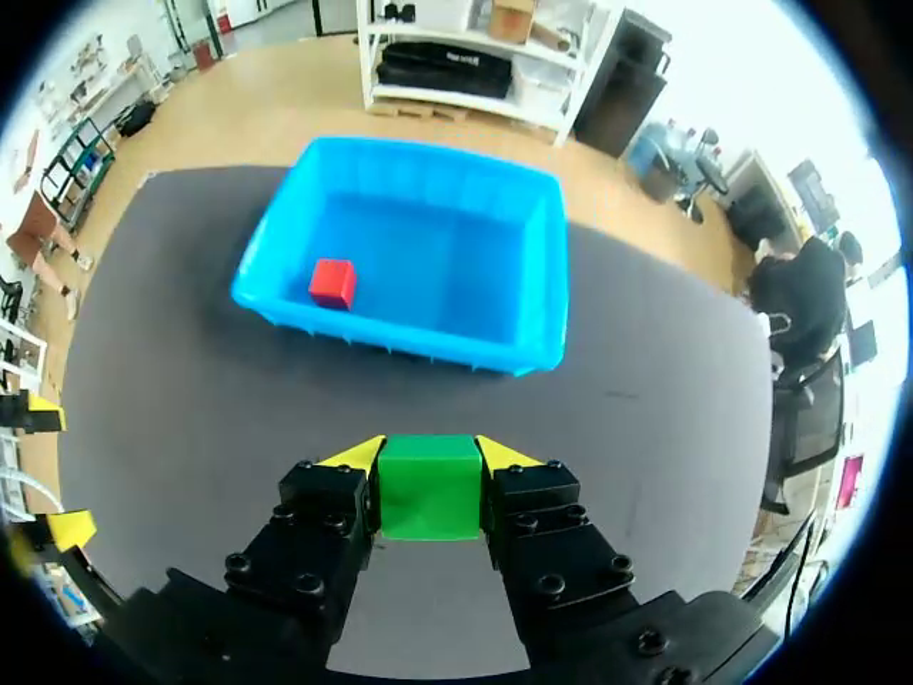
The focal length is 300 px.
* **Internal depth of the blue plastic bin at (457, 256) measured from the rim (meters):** 0.071m
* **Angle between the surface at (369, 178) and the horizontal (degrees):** 85°
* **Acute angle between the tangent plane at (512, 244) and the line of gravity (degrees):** 87°
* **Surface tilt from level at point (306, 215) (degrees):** 87°
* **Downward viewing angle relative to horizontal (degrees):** 73°
